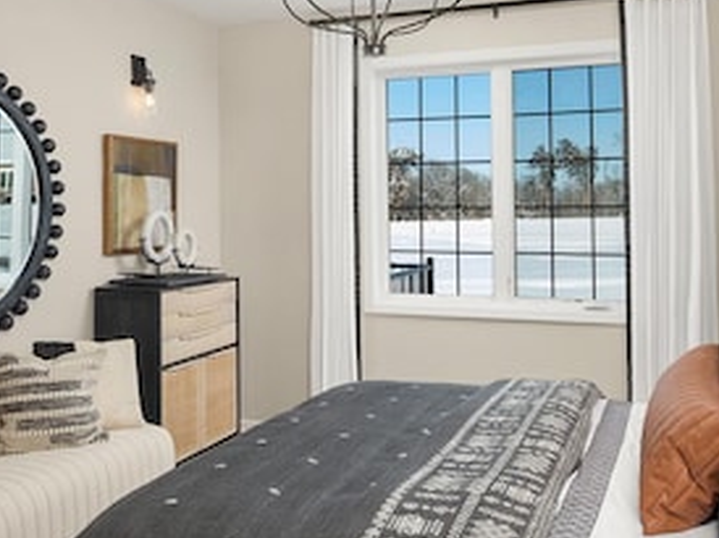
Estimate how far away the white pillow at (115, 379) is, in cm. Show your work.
Edge pixels: (105, 341), (115, 430)
Actual span ≈ 38.2 cm
Apparent span = √((115 - 105)² + (430 - 341)²) = 90 px
Focal length ≈ 930 px
Depth = focal length · actual span / apparent span = 930 · 38.2 / 90 = 394.7 cm
